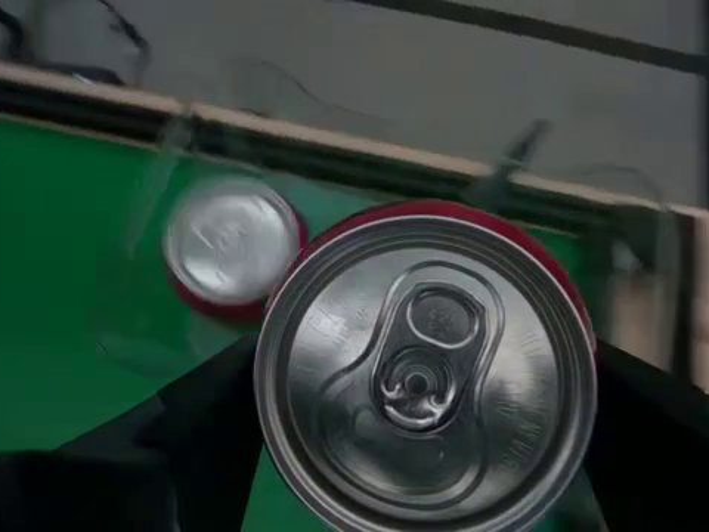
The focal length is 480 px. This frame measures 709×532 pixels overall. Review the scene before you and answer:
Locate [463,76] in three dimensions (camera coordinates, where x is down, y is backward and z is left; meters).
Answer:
(-0.559, -1.410, -0.321)

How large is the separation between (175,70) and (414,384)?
1.47 metres

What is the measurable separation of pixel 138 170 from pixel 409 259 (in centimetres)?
32.2

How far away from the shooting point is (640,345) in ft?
1.02

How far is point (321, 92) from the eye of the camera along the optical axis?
136.3 cm

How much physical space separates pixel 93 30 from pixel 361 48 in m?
0.76

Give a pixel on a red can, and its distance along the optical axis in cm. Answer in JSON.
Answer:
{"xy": [423, 368], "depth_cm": 8.3}

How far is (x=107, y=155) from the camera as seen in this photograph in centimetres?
35.6

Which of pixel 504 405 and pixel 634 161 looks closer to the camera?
pixel 504 405

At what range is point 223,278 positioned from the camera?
0.20m

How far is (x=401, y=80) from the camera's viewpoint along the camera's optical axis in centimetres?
139.0

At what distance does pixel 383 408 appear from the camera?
8.3 centimetres

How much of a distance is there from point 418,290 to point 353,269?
0.040 ft

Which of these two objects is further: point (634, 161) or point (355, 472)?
point (634, 161)

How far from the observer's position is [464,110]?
4.514 feet

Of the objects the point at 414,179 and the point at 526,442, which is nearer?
the point at 526,442

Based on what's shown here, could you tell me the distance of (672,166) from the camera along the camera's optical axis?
1360mm

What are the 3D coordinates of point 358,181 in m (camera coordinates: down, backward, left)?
(-0.062, -0.350, -0.003)
